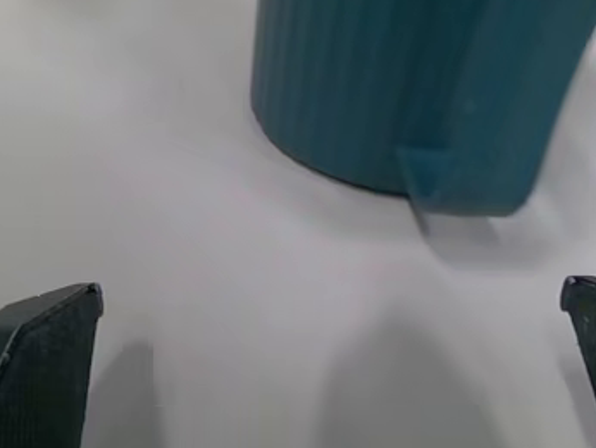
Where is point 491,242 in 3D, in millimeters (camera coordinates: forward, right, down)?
(154, 43, 4)

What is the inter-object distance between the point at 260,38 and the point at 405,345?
81mm

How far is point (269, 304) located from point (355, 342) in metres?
0.018

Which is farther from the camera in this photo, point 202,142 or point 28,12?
point 28,12

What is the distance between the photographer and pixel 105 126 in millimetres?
172

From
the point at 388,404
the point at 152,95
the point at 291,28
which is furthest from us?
the point at 152,95

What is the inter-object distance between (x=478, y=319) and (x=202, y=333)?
5.3 cm

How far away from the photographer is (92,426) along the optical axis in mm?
102

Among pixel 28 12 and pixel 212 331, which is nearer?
pixel 212 331

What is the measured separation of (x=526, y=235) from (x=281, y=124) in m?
0.061

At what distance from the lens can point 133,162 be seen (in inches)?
6.34

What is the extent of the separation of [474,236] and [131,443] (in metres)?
0.090

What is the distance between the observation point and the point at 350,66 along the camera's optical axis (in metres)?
0.143

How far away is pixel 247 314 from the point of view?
0.126m

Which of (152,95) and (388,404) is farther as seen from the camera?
(152,95)

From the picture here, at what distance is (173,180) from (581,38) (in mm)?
88

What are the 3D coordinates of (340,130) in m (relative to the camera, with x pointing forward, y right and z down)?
(0.153, 0.009, -0.021)

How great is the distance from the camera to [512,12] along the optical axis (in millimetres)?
121

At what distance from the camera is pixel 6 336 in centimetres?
7.1

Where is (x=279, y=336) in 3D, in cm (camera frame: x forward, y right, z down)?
(12.3, -0.3, 2.1)

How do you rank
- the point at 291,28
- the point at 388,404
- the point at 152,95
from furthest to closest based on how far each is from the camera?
1. the point at 152,95
2. the point at 291,28
3. the point at 388,404

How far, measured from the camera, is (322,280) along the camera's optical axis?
0.136 m

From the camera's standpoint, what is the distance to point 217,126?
0.180 m
